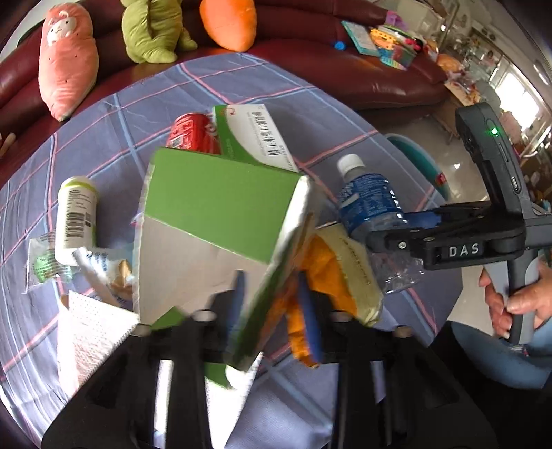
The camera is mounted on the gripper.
the yellow-orange snack bag located at (338,273) vs the green carton box located at (221,214) farther: the yellow-orange snack bag
Euclidean distance the yellow-orange snack bag located at (338,273) to the green carton box located at (221,214): 88 millimeters
closest to lens, the point at (266,202) or the point at (391,354): the point at (391,354)
more remote of the point at (356,164) and the red sofa located at (380,79): the red sofa located at (380,79)
the point at (347,139) depth: 301 millimeters
